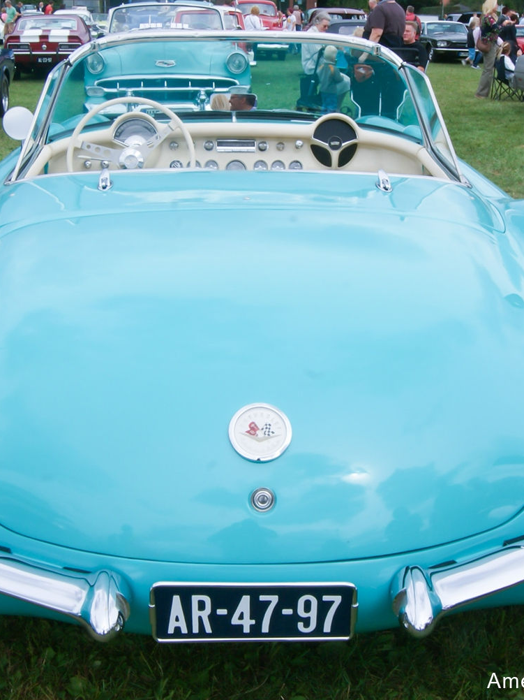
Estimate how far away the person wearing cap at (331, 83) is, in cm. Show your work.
Edge pixels: (328, 45), (339, 111)
Actual span: about 27.7 cm
Apparent span = sqrt((339 - 328)^2 + (111 - 45)^2) = 67 px
Focal length: about 870 px
Depth = focal length * actual span / apparent span = 870 * 27.7 / 67 = 359.7 cm
